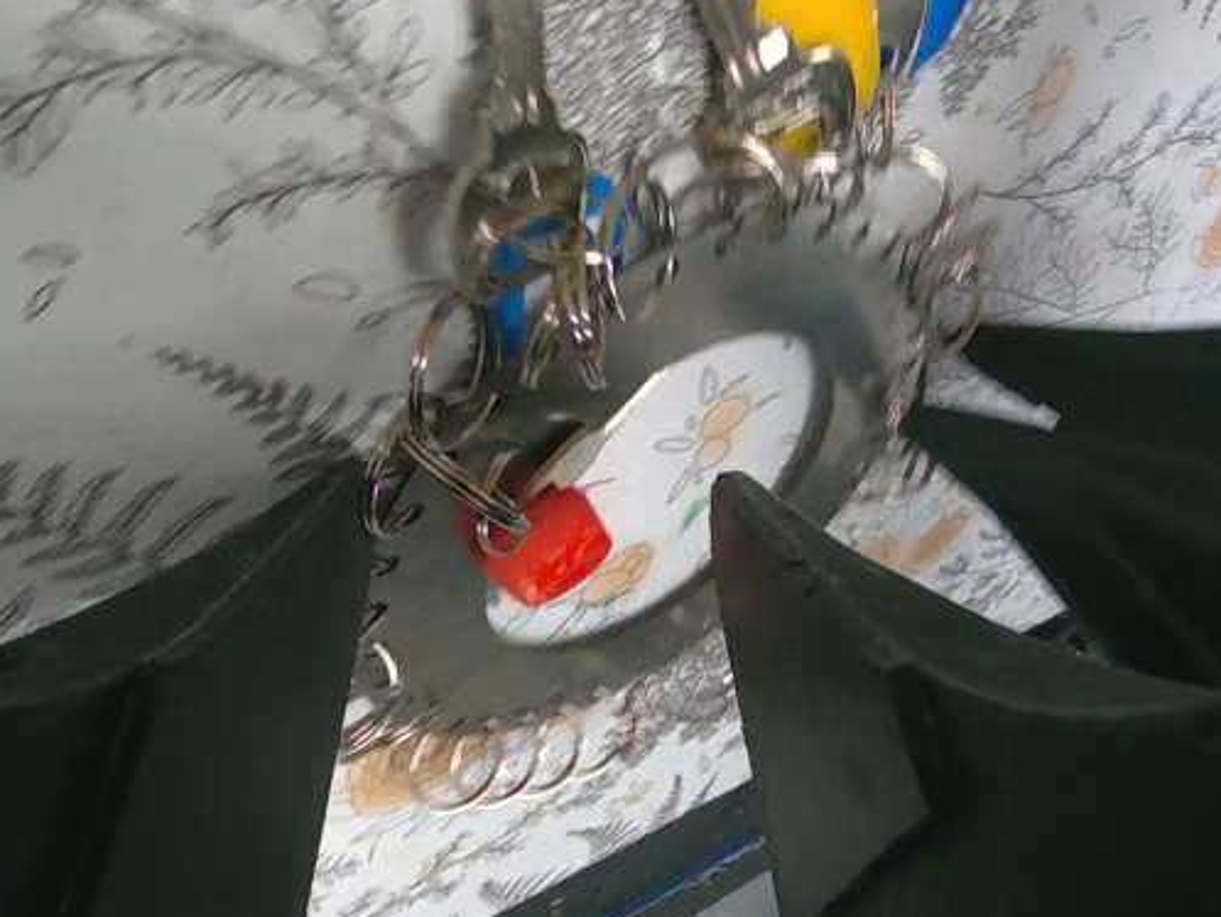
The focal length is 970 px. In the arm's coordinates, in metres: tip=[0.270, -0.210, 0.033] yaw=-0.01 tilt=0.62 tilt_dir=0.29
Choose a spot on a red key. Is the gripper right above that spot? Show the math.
Red key: pixel (562, 547)
Going straight down, the gripper lands at: (495, 440)
Gap right in the image ≈ 0.009 m
Gap up in the image ≈ -0.028 m
Image right, in the arm's axes = (cos(yaw), sin(yaw)) = (cos(-0.01), sin(-0.01)) = (1.000, -0.010)
Image up, in the arm's axes = (-sin(yaw), cos(yaw)) = (0.010, 1.000)
Move = gap right · image right + gap up · image up = 0.009 · (1.000, -0.010) + (-0.028) · (0.010, 1.000) = (0.009, -0.028) m
Target = tip + move = (0.270, -0.210) + (0.009, -0.028) = (0.279, -0.238) m
Distance to move = √(0.009² + (-0.028)²) = 0.029 m
Lined up (within 0.02 m)? 0.029 ≥ 0.02, so no
